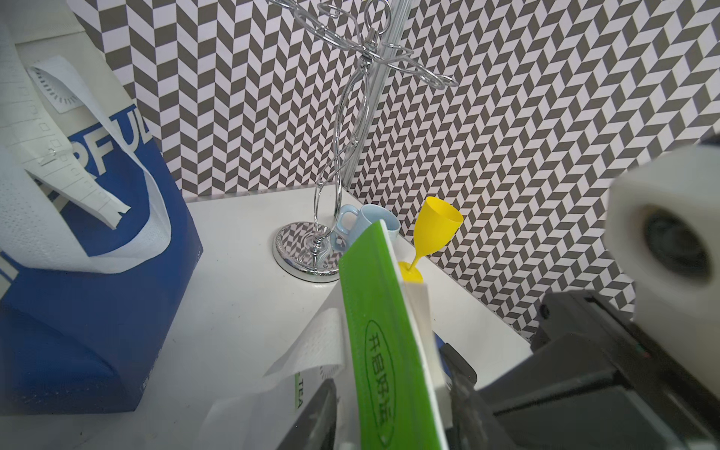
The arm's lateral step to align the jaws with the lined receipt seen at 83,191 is 21.3 centimetres to the left.
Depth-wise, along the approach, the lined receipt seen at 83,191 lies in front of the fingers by 11.3 centimetres.
